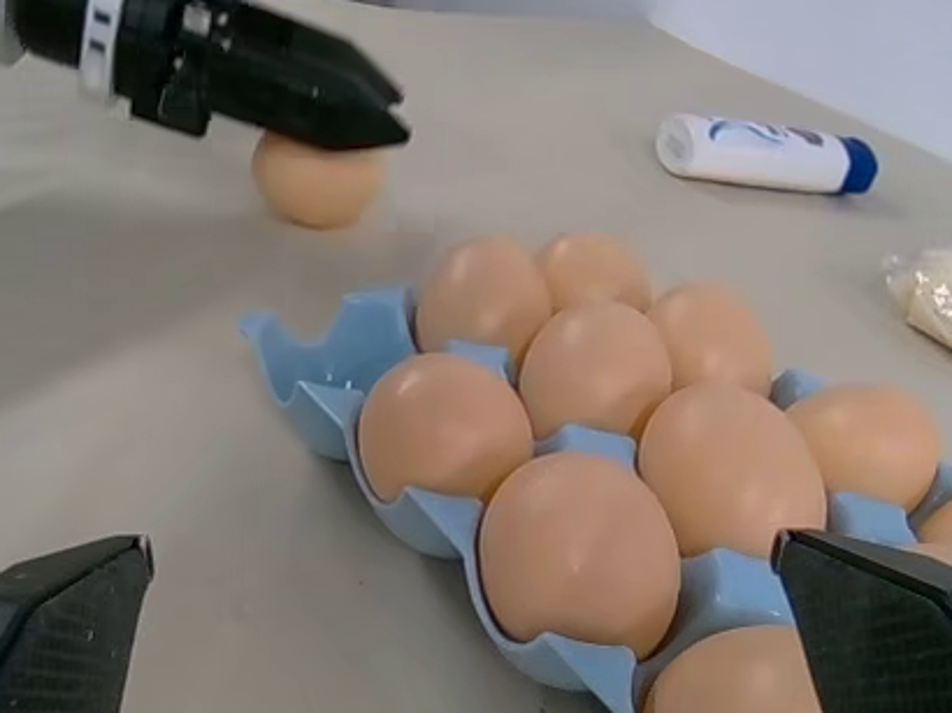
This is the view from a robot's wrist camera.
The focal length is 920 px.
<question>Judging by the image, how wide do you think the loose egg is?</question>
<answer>About 0.030 m.</answer>
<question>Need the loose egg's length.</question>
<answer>Maybe 0.049 m.</answer>
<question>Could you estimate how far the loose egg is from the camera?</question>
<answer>It's 0.356 m away.</answer>
